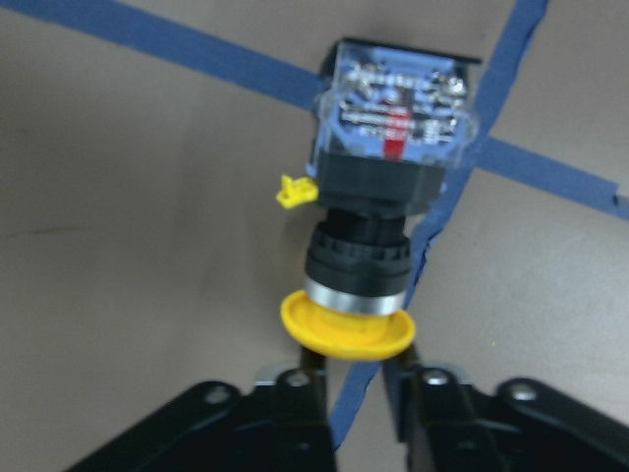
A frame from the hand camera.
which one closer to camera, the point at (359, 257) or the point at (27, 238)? the point at (359, 257)
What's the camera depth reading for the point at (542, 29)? 13.4 centimetres
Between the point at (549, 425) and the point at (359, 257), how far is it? 5.6 centimetres
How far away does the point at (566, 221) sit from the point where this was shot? 15.8 centimetres
